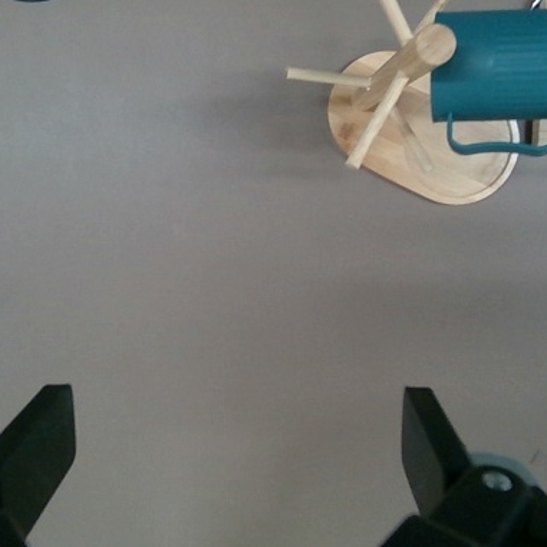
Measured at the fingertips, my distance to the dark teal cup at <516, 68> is 12 inches.
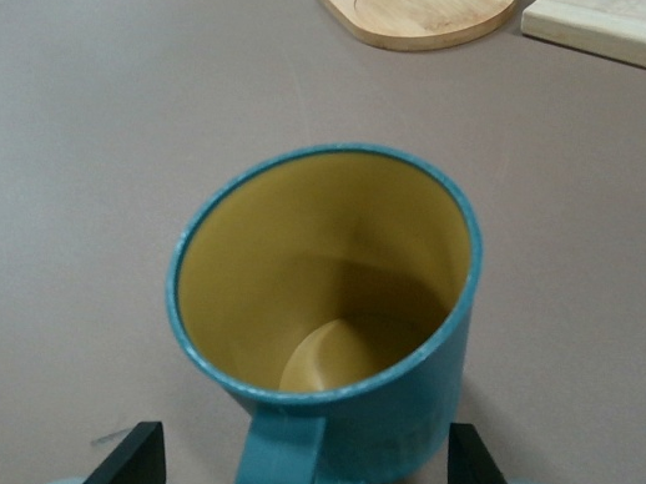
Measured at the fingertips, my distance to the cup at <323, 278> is 3 inches.
